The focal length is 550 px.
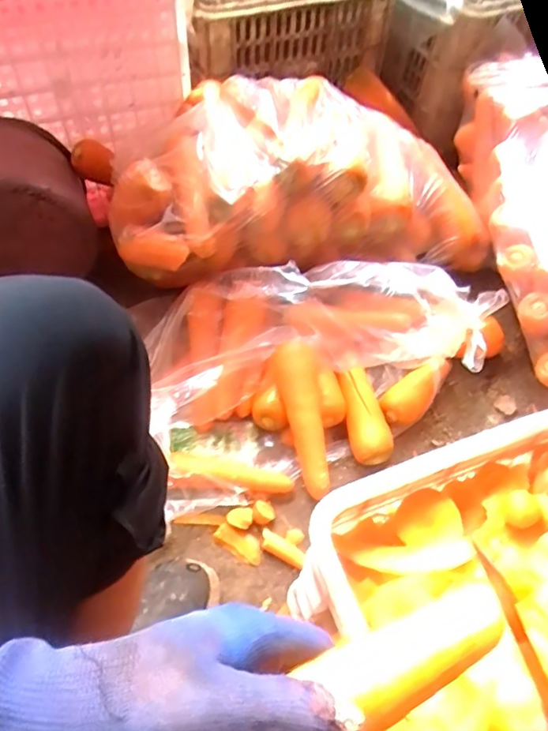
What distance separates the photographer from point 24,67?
65.6 centimetres

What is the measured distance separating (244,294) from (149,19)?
34.2 cm

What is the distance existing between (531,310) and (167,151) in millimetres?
508

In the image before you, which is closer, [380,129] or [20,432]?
[20,432]

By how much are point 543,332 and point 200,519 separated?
19.44 inches

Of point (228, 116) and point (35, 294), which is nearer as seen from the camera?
point (35, 294)

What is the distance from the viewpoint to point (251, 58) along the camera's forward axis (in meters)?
0.81

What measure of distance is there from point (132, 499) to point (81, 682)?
152 mm

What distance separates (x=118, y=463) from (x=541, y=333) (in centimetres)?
58.1

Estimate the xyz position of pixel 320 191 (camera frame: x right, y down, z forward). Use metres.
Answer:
(0.057, -0.216, 0.686)

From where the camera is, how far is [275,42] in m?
0.80

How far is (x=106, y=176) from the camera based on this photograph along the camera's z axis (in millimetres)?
758

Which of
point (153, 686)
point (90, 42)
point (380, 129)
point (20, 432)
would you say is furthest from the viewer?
point (380, 129)

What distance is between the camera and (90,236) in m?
0.75

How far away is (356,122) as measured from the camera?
765 millimetres

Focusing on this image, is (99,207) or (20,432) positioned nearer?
(20,432)

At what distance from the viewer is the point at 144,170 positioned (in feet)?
2.17

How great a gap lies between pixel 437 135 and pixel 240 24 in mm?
375

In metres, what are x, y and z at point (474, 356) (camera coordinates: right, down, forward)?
(0.258, -0.012, 0.710)

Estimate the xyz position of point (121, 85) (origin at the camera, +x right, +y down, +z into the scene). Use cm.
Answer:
(-19.3, -35.5, 70.1)

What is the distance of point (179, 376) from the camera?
0.69 m

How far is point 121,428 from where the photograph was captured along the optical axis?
344mm

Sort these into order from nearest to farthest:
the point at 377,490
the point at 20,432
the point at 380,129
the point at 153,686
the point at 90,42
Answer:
the point at 153,686 → the point at 20,432 → the point at 377,490 → the point at 90,42 → the point at 380,129
